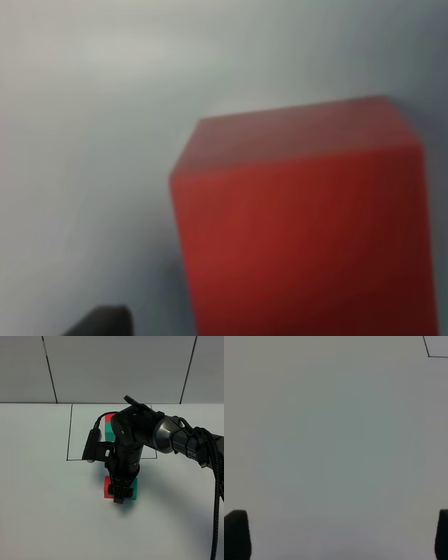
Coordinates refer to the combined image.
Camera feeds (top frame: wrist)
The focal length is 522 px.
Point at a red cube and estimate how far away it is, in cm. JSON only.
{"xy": [304, 242], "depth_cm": 10.1}
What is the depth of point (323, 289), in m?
0.103
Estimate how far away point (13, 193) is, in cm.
13.9
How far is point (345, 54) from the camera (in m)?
0.134
